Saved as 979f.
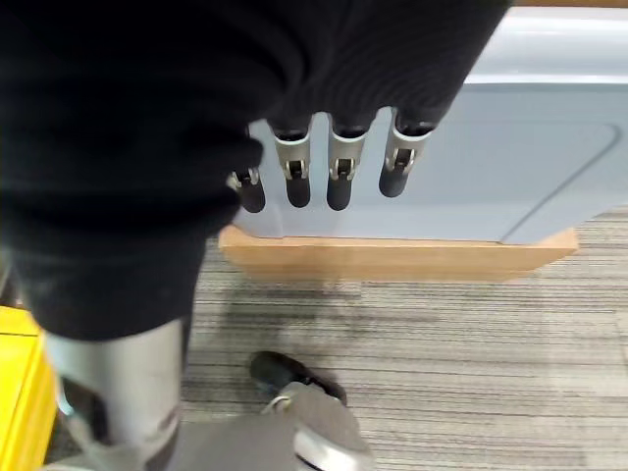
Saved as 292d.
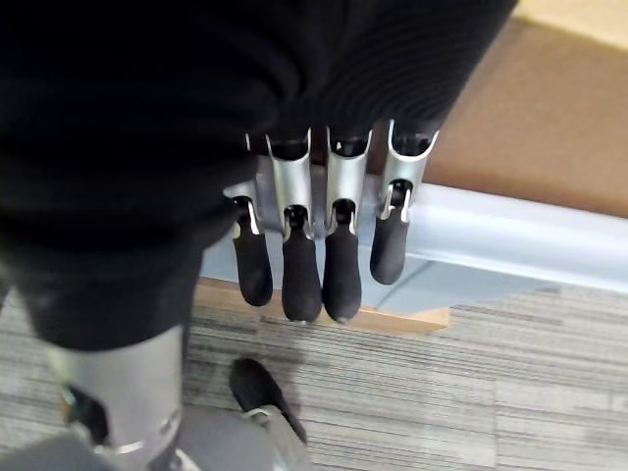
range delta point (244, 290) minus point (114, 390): 7 centimeters.
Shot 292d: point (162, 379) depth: 7 centimeters.
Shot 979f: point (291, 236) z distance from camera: 43 centimeters.
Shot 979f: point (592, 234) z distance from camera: 61 centimeters.
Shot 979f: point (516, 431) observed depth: 50 centimeters.
